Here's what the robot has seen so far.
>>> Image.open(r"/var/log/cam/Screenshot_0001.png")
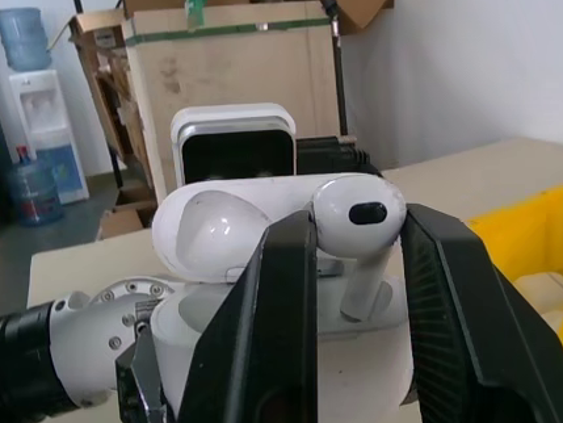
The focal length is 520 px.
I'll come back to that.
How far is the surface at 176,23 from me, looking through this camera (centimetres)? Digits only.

100.4

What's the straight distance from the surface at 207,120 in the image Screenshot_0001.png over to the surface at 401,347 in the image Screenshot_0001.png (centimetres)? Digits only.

12.2

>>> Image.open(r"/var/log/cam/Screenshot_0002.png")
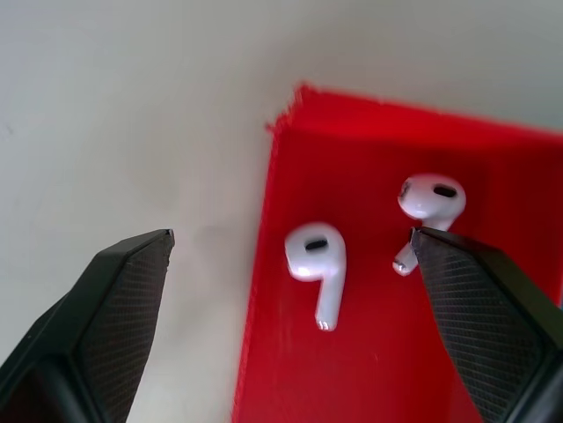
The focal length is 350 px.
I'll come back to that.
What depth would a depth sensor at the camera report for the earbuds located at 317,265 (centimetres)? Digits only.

10.3

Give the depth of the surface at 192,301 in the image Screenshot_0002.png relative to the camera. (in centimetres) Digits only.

10.7

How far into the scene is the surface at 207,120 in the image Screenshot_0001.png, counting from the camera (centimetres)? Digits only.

19.7

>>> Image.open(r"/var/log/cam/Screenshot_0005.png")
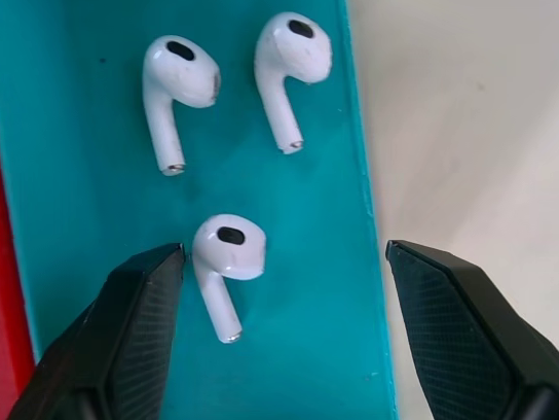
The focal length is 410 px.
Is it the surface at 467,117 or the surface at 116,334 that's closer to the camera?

surface at 116,334

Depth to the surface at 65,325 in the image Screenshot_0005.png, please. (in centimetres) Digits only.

7.7

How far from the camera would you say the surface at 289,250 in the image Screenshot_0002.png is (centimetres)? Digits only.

10.5

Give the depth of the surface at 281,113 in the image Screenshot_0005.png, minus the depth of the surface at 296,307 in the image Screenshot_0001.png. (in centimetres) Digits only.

4.7

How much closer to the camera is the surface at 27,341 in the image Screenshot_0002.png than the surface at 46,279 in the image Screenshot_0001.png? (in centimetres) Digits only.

56.5

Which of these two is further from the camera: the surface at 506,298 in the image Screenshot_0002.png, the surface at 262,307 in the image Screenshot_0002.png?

surface at 262,307 in the image Screenshot_0002.png

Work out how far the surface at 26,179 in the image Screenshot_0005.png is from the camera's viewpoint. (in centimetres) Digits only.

8.0

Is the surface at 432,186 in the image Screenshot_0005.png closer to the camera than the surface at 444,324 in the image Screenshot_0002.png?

no

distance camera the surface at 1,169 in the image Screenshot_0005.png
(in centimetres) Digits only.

7.7

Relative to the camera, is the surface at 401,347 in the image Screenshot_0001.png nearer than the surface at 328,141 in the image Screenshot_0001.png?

yes

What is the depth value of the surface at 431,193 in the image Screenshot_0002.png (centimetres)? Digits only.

10.5

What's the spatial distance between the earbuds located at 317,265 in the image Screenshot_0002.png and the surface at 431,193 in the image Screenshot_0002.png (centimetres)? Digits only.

4.1

